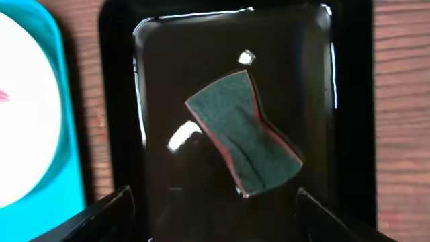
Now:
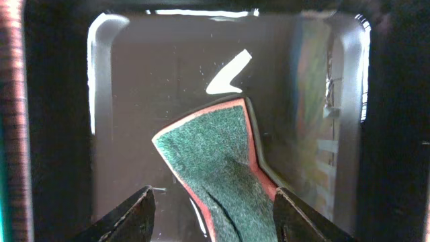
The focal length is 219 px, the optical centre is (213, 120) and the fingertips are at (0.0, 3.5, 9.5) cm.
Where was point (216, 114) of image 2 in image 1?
[228, 79]
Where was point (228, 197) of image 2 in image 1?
[241, 135]
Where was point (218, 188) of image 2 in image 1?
[233, 130]
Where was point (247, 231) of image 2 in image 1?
[256, 158]
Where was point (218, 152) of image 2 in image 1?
[232, 104]
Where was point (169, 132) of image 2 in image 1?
[197, 94]
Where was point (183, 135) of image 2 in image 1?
[207, 95]
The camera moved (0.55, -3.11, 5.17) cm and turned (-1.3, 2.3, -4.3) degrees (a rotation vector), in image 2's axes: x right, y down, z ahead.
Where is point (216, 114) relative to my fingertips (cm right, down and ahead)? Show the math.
Match in image 1: (228, 79)
Lens distortion: small
Corrected for the turn = (228, 79) rotated by (1.3, -2.3, 4.3) degrees = (222, 75)
Shift in y = 75 - 114 = -39 px
Pixels from centre = 75 - 120 = -45 px
Depth = (focal length * move down - pixels from centre * move ahead) / shift = (219 * (-3.11) - (-45) * 5.17) / (-39) = (-681.09 - (-232.65)) / (-39) = -448.44 / (-39) = 11.5 cm
Right of the camera = (x - centre x) * depth / focal length = (216 - 213) * 11.5 / 219 = 0.2 cm
Down from the camera = (y - centre y) * depth / focal length = (114 - 120) * 11.5 / 219 = -0.3 cm
From the fingertips = (right, down, depth) - fingertips = (0.2, -0.3, 11.5) - (0.0, 3.5, 9.5) = (0.2, -3.8, 2.0) cm
Between the fingers? no
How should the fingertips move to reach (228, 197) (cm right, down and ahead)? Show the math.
Match in image 1: (241, 135)
Lens distortion: small
Corrected for the turn = (241, 135) rotated by (1.3, -2.3, 4.3) degrees = (231, 132)
Shift in y = 132 - 197 = -65 px
Pixels from centre = 132 - 120 = 12 px
Depth = (focal length * move down - pixels from centre * move ahead) / shift = (219 * (-3.11) - 12 * 5.17) / (-65) = (-681.09 - 62.04) / (-65) = -743.13 / (-65) = 11.4 cm
Right of the camera = (x - centre x) * depth / focal length = (228 - 213) * 11.4 / 219 = 0.8 cm
Down from the camera = (y - centre y) * depth / focal length = (197 - 120) * 11.4 / 219 = 4.0 cm
From the fingertips = (right, down, depth) - fingertips = (0.8, 4.0, 11.4) - (0.0, 3.5, 9.5) = (0.8, 0.5, 1.9) cm
Between the fingers? no
